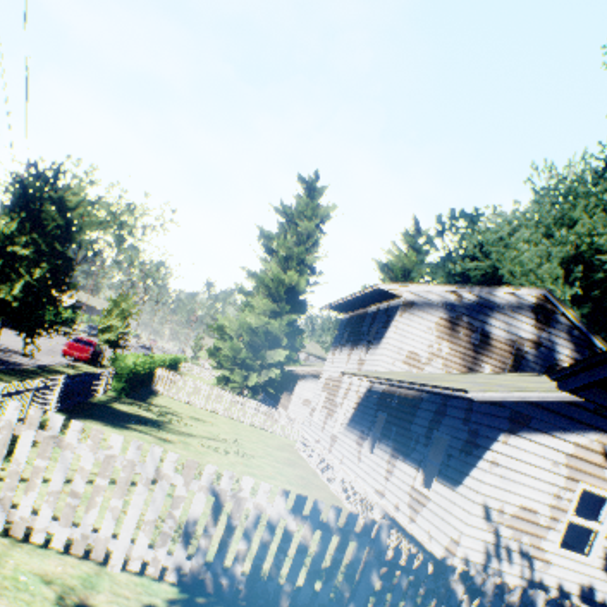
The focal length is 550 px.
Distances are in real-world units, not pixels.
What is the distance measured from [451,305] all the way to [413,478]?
9344mm

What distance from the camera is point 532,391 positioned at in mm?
10710

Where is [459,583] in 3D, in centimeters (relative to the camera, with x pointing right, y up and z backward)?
(256, -455, -833)

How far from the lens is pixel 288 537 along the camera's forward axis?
7.95 m

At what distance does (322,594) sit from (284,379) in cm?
4135

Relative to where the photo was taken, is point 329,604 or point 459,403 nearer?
point 329,604

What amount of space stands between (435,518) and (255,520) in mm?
5987

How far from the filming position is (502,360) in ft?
72.3

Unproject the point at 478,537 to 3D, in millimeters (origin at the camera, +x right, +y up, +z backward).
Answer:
(3683, -4899, -10901)

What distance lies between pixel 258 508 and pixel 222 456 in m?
12.6

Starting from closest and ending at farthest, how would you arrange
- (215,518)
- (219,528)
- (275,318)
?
(215,518), (219,528), (275,318)

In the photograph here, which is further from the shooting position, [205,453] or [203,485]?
[205,453]

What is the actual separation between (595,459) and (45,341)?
133 ft

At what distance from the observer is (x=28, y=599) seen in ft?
19.7

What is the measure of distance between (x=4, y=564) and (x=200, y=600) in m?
2.73

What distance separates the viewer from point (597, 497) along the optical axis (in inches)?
828

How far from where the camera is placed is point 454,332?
21.8 meters

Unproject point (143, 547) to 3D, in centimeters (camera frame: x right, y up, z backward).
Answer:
(-237, -361, -760)

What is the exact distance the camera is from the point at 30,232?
642 inches

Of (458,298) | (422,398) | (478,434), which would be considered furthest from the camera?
(458,298)

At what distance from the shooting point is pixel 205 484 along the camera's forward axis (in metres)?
7.83

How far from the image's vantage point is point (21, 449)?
7.48m

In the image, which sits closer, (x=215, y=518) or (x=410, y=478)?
(x=215, y=518)
